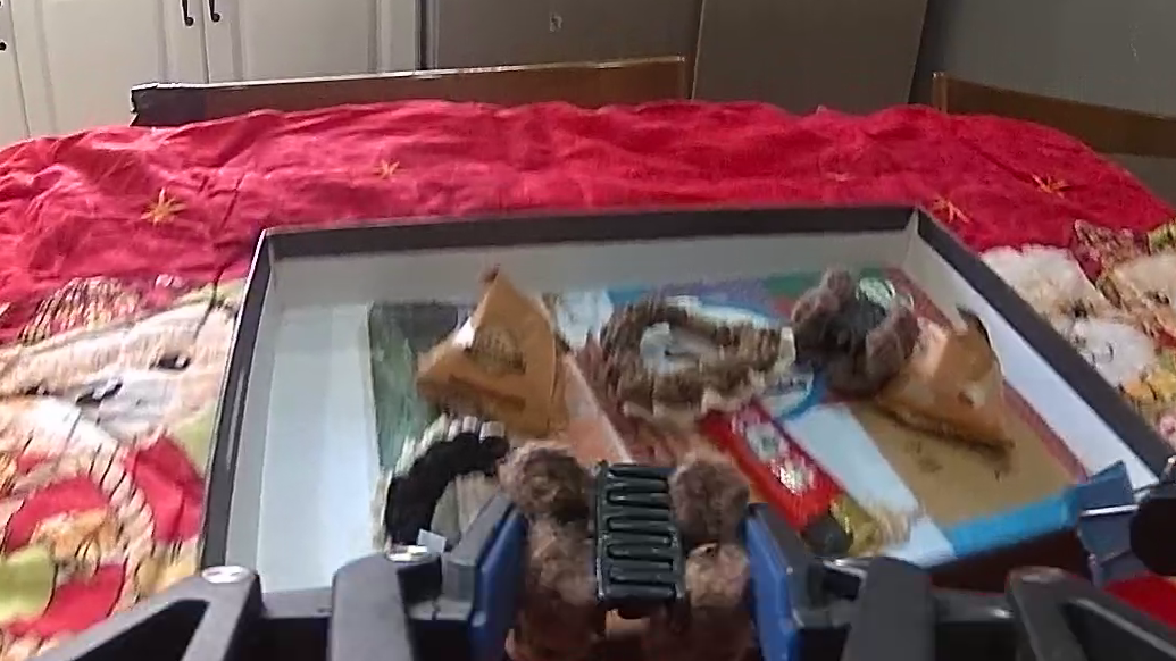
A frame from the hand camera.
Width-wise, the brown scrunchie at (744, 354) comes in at 7.0 cm.
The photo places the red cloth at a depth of 39.3 cm.
